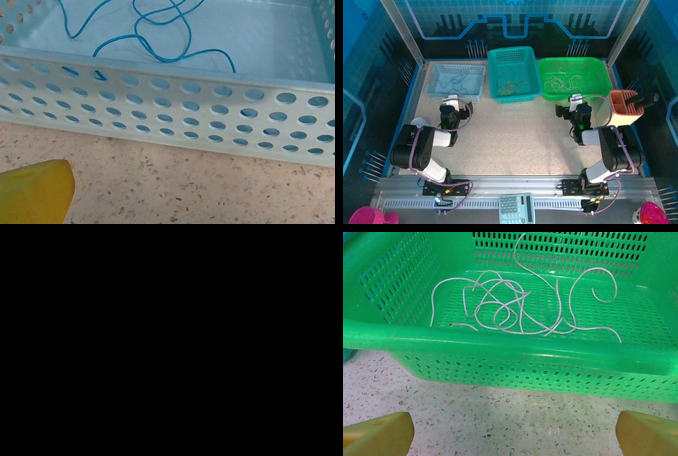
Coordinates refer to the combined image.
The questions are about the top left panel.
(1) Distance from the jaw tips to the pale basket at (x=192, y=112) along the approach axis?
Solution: about 5.2 cm
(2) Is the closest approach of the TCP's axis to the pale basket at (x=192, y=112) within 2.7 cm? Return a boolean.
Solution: true
